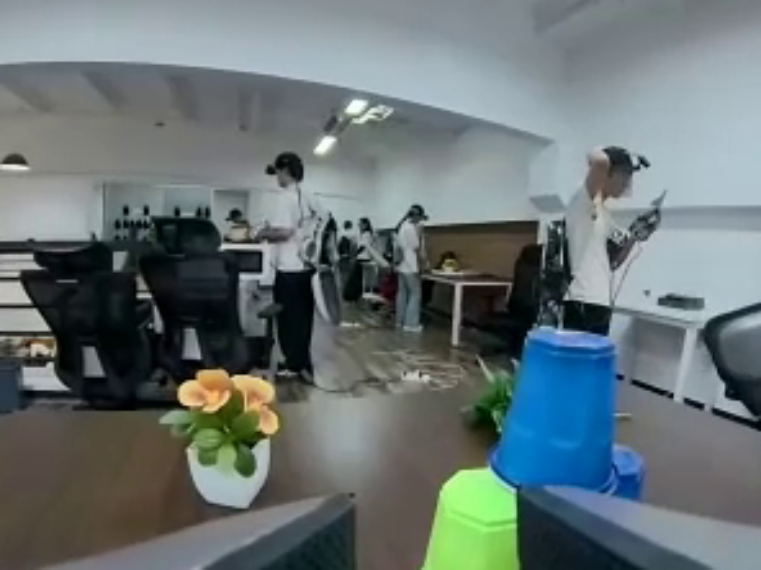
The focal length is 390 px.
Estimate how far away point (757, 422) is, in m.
1.906
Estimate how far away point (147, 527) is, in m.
0.298
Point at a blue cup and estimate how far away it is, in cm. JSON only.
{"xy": [559, 427], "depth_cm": 17.7}
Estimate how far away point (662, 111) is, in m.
2.456
